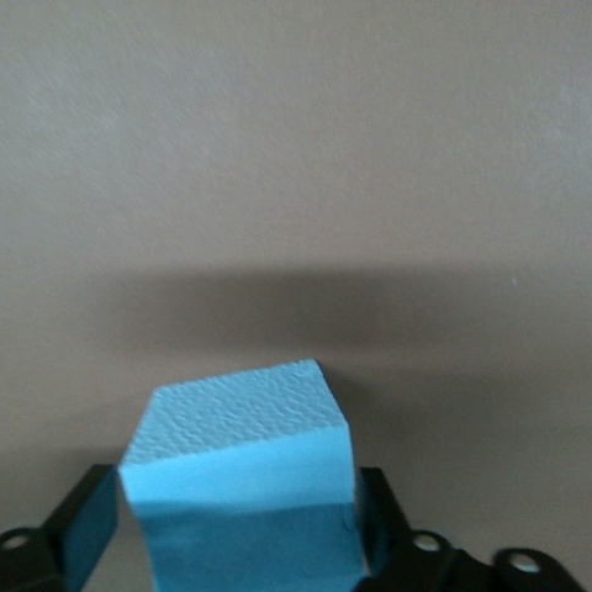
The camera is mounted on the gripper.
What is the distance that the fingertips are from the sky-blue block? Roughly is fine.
40 millimetres.
